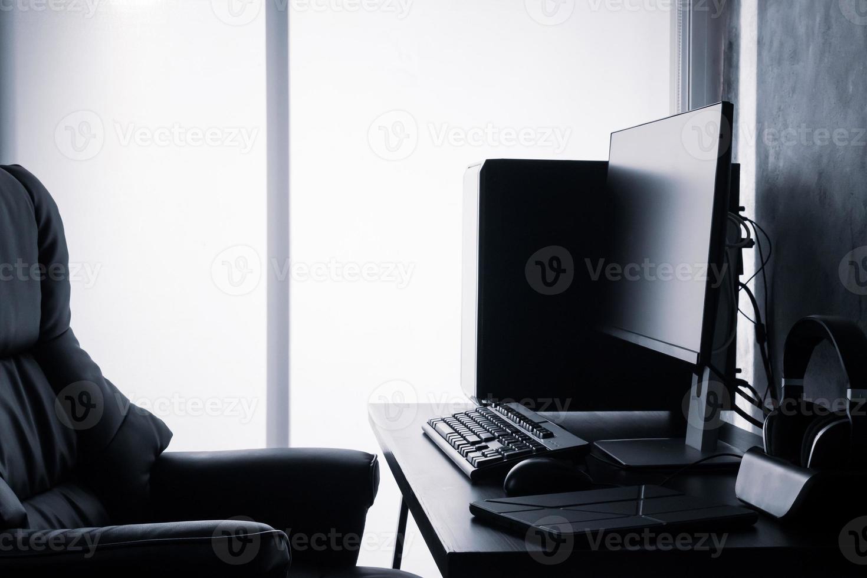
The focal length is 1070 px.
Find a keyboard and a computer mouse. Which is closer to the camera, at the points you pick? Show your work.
Keyboard: at (499, 437), depth ≈ 146.2 cm
Computer mouse: at (544, 478), depth ≈ 128.7 cm
Compare the depths: 128.7 < 146.2
Answer: computer mouse
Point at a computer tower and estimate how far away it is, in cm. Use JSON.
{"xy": [548, 296], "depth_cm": 179.4}
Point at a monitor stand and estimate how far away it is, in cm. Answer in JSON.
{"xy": [682, 447], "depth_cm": 154.3}
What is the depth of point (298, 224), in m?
2.428
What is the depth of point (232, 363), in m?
2.434
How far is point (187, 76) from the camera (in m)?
2.396
